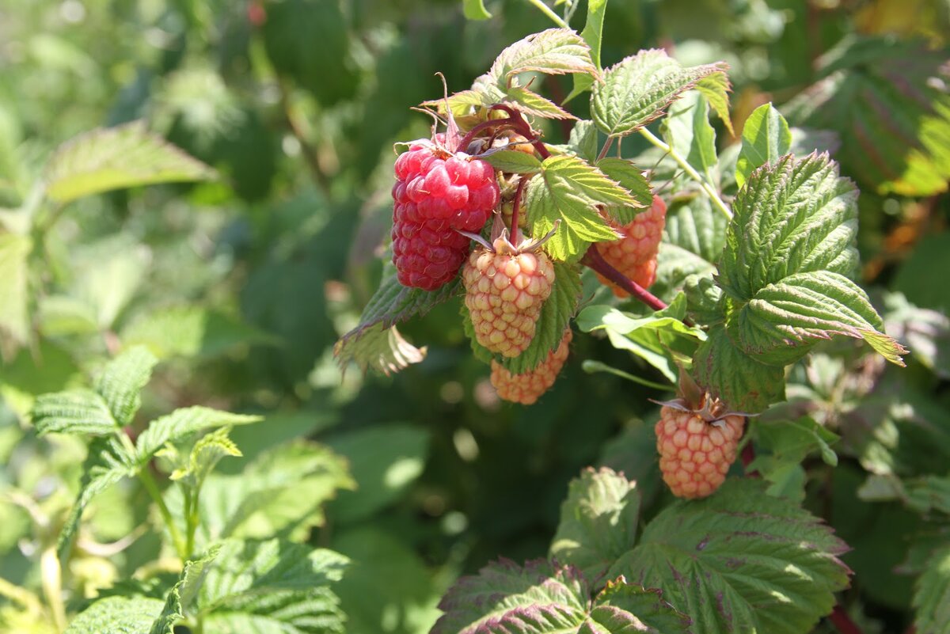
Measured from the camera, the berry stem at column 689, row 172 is 10.5 in away.
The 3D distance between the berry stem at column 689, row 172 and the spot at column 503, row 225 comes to 1.7 in.
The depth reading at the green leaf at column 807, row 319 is 9.6 in.
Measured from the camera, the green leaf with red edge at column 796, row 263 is 10.0 in away.
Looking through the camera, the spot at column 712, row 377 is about 10.0 in away.
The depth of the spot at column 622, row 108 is 9.9 in.
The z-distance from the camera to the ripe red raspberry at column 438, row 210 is 9.3 in.
